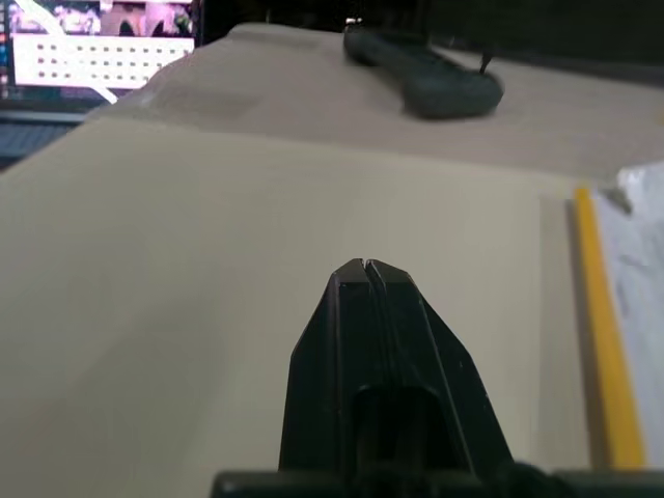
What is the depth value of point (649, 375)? The depth of point (649, 375) is 14.8 cm.
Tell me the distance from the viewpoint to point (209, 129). Seen from the camera, point (209, 129) lies at a depth of 29.7 cm.
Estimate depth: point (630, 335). From the viewpoint of this photo, point (630, 335) is 16.1 cm away.
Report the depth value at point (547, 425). The camera is separated from point (547, 425) by 13.1 cm.
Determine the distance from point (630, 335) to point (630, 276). Point (630, 335) and point (630, 276) sit about 4.1 cm from each other.
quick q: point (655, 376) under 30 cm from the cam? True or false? True
